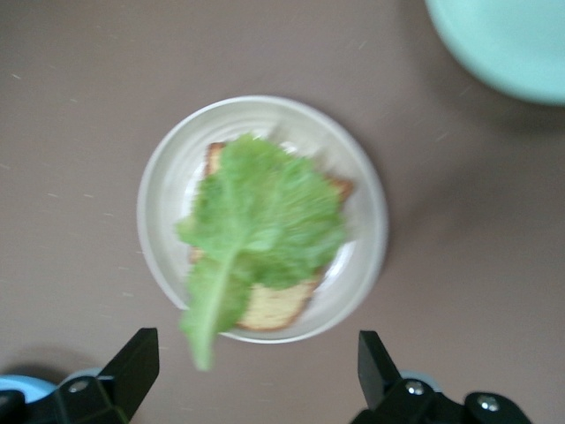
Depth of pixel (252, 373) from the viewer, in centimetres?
approximately 32.5 centimetres
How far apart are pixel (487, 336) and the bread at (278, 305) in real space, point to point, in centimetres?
approximately 17.1 centimetres
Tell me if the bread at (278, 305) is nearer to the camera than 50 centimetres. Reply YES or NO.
YES
